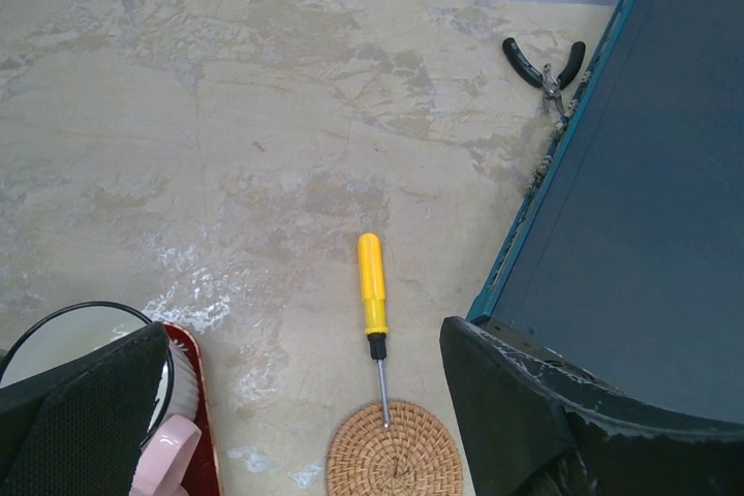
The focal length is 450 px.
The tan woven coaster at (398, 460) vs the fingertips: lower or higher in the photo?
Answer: In the photo, the tan woven coaster at (398, 460) appears lower than the fingertips.
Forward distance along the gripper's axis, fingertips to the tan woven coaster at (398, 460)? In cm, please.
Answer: 2.1 cm in the pointing direction.
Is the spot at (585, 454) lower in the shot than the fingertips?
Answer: Yes.
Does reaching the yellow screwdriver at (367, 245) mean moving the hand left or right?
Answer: Right, that's it.
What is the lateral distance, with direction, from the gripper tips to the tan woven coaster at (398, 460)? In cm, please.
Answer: It's 5.6 cm right.
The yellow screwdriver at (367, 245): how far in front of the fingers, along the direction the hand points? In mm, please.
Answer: Still 162 mm.
